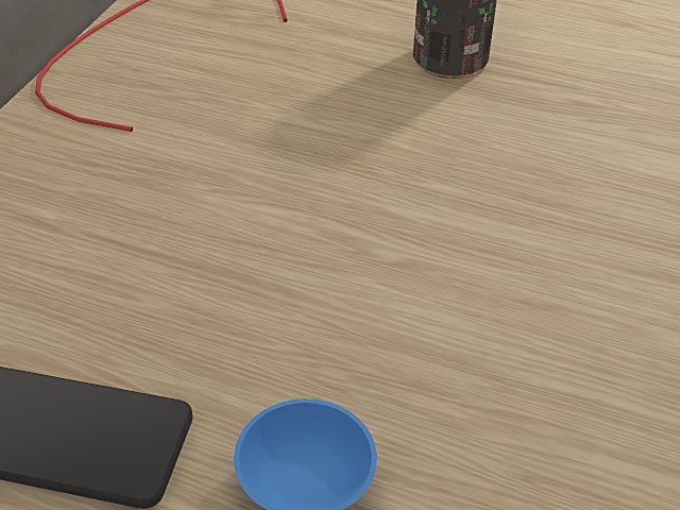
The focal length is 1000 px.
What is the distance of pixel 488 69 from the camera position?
0.871 meters

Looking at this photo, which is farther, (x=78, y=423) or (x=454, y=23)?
(x=454, y=23)

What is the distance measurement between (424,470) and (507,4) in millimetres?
533

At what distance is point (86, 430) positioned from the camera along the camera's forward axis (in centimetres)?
57.9

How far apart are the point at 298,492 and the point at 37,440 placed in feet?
0.508

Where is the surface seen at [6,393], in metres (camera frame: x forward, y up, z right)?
(0.598, -0.084, -0.202)

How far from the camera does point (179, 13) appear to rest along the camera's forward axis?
935mm

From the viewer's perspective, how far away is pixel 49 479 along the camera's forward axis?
55.5 centimetres

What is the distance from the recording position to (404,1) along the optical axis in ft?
3.128

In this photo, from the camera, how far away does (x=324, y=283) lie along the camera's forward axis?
68.1 cm

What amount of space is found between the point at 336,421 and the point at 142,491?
0.116 meters

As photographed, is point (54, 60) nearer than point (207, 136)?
No

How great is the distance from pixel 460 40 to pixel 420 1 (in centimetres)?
4.7

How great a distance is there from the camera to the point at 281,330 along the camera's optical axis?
2.129 ft

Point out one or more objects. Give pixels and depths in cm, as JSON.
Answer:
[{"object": "bowl", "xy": [305, 457], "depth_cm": 57.4}, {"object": "phone", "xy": [56, 435], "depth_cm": 57.6}]

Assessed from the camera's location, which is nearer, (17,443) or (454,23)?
(17,443)

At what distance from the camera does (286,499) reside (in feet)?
1.815

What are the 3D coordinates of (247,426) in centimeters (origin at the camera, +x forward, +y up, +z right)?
(56.6, -9.8, -5.3)
